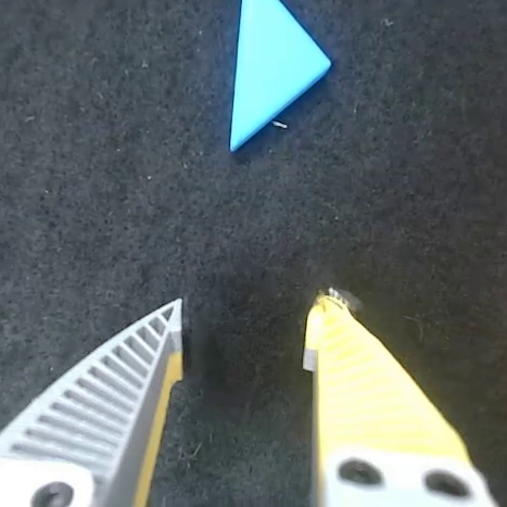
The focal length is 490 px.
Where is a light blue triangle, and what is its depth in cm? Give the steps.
Location: (270, 65)
Edge pixels: (236, 67), (324, 75)
Size in the image = sqrt((324 - 236)^2 + (75 - 67)^2) = 88 px
Physical size ≈ 2.4 cm
Depth = focal length * physical size / size in the image = 490 * 2.4 / 88 = 13.4 cm
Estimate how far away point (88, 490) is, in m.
0.068
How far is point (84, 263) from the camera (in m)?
0.142
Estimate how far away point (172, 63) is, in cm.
14.1
